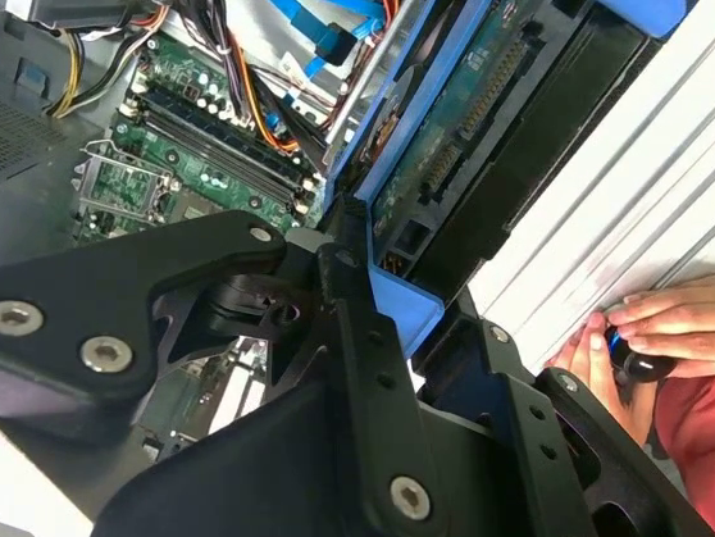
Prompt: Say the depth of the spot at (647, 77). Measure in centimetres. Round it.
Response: Looks like 39 centimetres.

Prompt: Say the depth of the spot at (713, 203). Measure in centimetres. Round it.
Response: Looks like 43 centimetres.

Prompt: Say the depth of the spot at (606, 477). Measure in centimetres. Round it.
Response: Looks like 10 centimetres.

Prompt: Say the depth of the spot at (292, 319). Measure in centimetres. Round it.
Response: Looks like 11 centimetres.

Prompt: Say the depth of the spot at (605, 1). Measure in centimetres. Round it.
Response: Looks like 9 centimetres.

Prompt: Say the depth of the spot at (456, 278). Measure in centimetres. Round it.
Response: Looks like 12 centimetres.

